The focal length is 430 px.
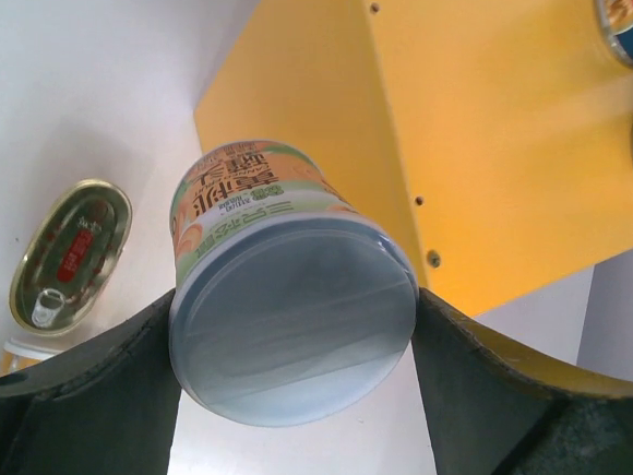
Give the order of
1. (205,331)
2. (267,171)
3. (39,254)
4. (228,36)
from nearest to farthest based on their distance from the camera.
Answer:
(205,331), (267,171), (39,254), (228,36)

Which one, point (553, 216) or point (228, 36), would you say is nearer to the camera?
point (553, 216)

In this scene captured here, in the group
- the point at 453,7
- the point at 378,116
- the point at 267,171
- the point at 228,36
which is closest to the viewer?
the point at 267,171

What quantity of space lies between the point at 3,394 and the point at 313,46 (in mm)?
253

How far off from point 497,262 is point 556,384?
0.628ft

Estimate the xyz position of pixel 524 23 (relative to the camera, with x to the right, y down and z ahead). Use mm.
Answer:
(136, -140, 280)

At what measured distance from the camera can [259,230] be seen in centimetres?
10.6

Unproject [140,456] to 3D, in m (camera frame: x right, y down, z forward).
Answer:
(-0.041, 0.051, 0.096)

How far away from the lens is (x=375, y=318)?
0.127 metres

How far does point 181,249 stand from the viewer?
12.8 cm

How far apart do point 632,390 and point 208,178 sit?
0.429 feet

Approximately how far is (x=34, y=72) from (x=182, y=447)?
44.7 centimetres

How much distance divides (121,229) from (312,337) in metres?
0.331

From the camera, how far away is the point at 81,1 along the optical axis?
0.478 metres

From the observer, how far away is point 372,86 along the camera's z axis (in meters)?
0.226

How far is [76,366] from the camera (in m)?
0.080

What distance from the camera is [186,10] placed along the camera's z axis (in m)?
0.535

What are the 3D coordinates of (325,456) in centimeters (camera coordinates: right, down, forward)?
(1.2, 29.6, 56.3)

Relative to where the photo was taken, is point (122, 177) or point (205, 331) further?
point (122, 177)

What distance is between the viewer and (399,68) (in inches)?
8.88

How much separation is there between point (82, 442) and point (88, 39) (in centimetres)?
53.0

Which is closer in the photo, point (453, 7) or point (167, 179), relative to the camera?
point (453, 7)

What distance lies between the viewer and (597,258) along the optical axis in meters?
0.296
